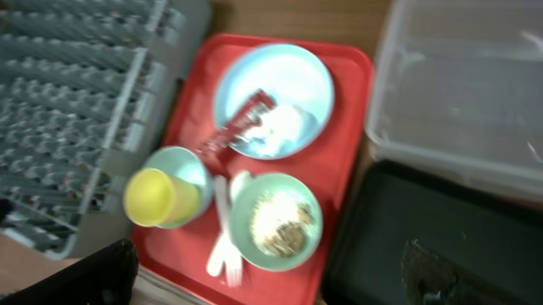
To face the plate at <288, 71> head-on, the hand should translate 3 cm to the right and 1 cm up.
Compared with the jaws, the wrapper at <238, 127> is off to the left.
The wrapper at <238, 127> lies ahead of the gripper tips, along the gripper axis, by 32 cm.
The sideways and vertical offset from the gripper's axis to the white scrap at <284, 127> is 2 cm to the right and 7 cm down.
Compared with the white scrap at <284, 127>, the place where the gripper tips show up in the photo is lower.
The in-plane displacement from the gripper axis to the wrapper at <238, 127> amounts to 5 cm to the left and 7 cm down.
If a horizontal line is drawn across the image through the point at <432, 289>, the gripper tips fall above it.
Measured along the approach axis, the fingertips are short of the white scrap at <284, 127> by 32 cm.
